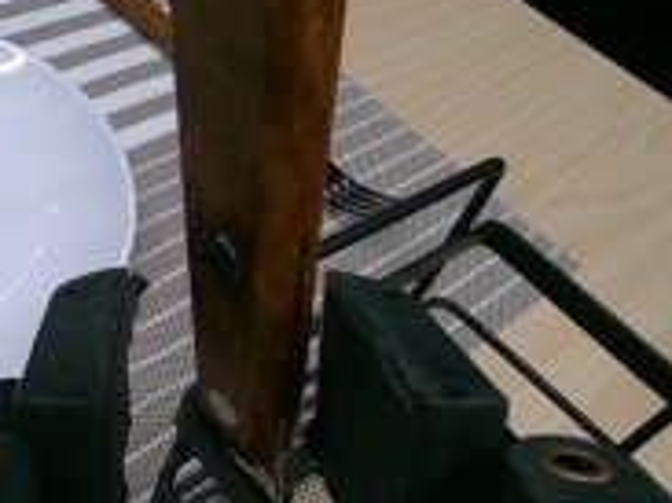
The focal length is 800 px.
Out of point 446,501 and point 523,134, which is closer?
point 446,501

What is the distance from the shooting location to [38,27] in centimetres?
36.2

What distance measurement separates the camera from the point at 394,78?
423mm

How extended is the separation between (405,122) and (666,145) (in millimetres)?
146

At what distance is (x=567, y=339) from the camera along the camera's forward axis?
1.114 ft

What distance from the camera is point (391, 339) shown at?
0.089m

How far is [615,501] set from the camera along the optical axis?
0.232 feet

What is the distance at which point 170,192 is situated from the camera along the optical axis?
0.318 metres

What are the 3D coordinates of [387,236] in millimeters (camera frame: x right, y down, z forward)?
(19, -6, 343)

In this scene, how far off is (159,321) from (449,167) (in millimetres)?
172

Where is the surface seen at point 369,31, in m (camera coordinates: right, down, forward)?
(0.015, -0.117, 0.446)

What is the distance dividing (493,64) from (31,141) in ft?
0.865

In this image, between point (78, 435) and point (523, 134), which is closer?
point (78, 435)

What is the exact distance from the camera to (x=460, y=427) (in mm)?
77

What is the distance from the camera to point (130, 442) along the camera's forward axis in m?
0.242

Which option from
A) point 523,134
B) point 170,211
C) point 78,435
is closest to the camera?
point 78,435

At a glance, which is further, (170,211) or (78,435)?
(170,211)

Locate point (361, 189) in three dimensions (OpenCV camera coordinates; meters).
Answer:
(0.009, -0.026, 0.353)

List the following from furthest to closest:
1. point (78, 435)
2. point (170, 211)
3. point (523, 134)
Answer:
point (523, 134), point (170, 211), point (78, 435)

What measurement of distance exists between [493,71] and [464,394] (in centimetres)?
39.9

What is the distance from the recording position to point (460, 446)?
0.078 metres

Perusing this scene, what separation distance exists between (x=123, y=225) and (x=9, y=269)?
0.142 ft
